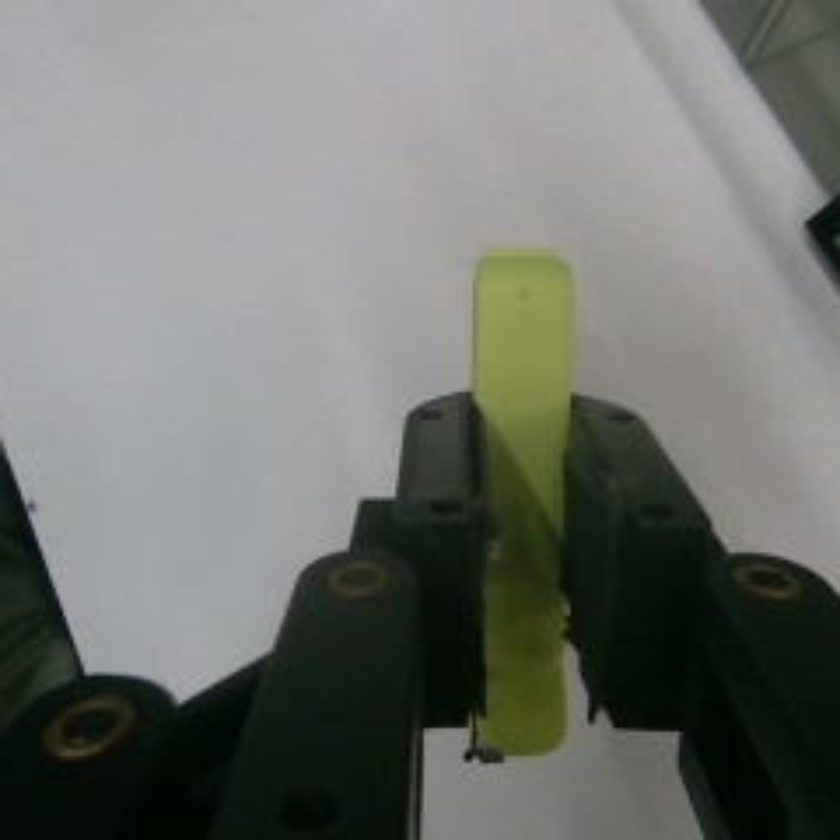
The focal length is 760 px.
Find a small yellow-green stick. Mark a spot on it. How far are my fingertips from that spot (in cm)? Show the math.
Where the fingertips would meet: at (502, 477), depth: about 11.2 cm
Small yellow-green stick: at (523, 281), depth: about 8.7 cm
Forward = object depth - fingertip depth = 8.7 - 11.2 = -2.5 cm
Right of the fingertips: about 0.0 cm
Down from the fingertips: about -2.4 cm
Distance = sqrt(forward^2 + right^2 + down^2) = sqrt((-2.5)^2 + 0.0^2 + (-2.4)^2) = 3.5 cm
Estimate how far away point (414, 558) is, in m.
0.075
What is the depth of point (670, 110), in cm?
19.0
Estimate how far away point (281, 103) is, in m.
0.192
